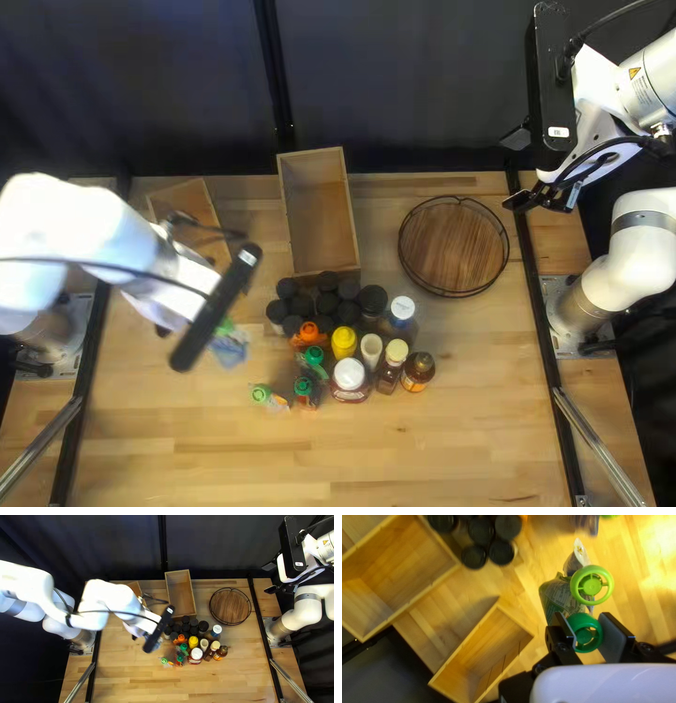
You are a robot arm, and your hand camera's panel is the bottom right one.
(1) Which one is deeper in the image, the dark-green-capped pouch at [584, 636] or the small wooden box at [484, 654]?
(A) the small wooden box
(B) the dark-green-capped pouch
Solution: (A)
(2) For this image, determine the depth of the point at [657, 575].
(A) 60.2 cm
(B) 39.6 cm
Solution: (B)
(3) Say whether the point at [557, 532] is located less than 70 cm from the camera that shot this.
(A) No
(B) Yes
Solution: (B)
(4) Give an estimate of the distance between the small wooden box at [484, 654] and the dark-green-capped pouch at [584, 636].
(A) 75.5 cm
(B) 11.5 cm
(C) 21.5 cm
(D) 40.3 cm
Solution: (D)
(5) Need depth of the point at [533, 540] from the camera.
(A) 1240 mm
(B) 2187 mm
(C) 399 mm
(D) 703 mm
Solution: (C)
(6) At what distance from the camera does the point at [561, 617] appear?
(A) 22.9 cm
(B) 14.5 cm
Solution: (B)
